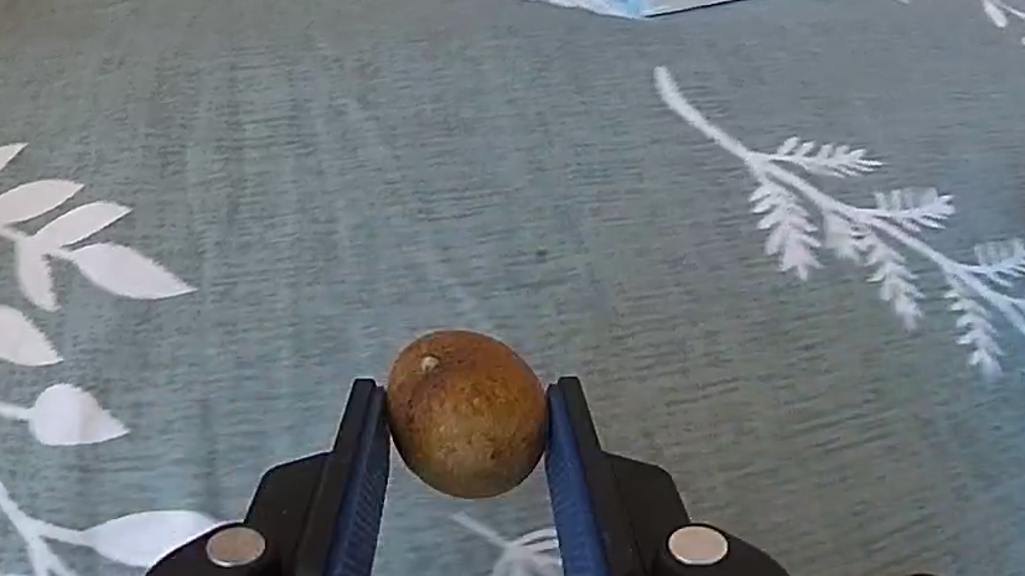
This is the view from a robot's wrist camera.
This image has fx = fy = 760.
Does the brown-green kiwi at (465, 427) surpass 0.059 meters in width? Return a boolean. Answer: False
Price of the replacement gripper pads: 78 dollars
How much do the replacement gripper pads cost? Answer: The replacement gripper pads cost 78 dollars.
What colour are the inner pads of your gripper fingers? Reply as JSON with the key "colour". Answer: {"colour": "blue"}
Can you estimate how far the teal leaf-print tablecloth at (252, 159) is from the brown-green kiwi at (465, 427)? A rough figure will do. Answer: About 0.17 meters
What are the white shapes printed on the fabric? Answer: Leaves and leafy sprigs
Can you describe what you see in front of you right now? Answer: I'm holding a small, round, brownish fruit between my two gripper fingers. Below it is a grey-teal fabric printed with white leaves and sprigs. At the top edge, part of a pale blue and white item is just in view.
